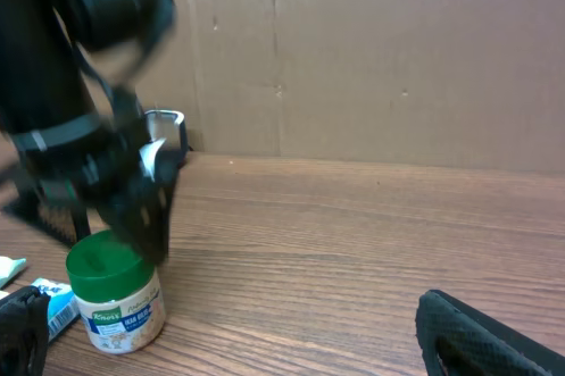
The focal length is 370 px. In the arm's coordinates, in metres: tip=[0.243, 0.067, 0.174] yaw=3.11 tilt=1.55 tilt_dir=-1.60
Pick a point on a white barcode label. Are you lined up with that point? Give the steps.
White barcode label: at (68, 314)
Spot straight below the gripper: below the image
Gap right in the image: about -0.167 m
Gap up in the image: about 0.169 m
Image right, in the arm's axes = (cos(yaw), sin(yaw)) = (cos(3.11), sin(3.11)) = (-1.000, 0.032)
Image up, in the arm's axes = (-sin(yaw), cos(yaw)) = (-0.032, -1.000)
Move = gap right * image right + gap up * image up = -0.167 * (-1.000, 0.032) + 0.169 * (-0.032, -1.000) = (0.162, -0.174) m
Target = tip + move = (0.243, 0.067) + (0.162, -0.174) = (0.405, -0.107) m
Length of the move = sqrt(0.162^2 + (-0.174)^2) = 0.238 m
Lined up (within 0.02 m)? 0.238 >= 0.02, so no
